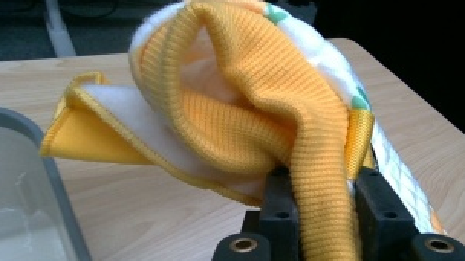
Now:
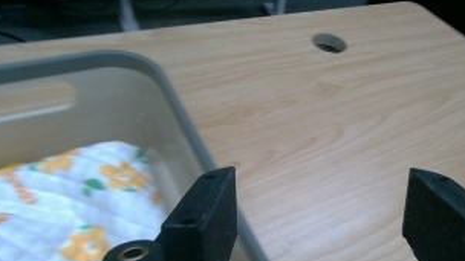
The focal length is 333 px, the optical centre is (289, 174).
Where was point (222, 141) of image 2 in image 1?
[133, 196]
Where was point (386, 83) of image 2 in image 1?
hidden
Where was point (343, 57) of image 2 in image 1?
hidden
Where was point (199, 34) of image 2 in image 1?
[118, 65]
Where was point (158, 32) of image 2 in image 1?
[67, 61]
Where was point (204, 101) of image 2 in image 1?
hidden
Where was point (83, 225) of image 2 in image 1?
out of view
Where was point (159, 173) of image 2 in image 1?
[47, 242]
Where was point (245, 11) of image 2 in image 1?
hidden
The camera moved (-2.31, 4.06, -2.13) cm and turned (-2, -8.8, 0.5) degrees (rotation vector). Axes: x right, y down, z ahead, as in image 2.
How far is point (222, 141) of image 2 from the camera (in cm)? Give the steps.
Same point in image 1: (133, 196)
Lens distortion: small
Corrected for the turn = (133, 196) rotated by (2, 8.8, -0.5) degrees = (192, 184)
Disparity in y = 184 - 141 = 43 px
Pixels from centre = 184 - 174 = 10 px
Depth = (focal length * move down - pixels from centre * move ahead) / disparity = (333 * 4.06 - 10 * (-2.13)) / 43 = (1351.98 - (-21.3)) / 43 = 1373.28 / 43 = 31.9 cm
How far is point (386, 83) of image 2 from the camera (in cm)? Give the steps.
Same point in image 1: hidden, so can't triangulate
Depth by eye: about 41.9 cm
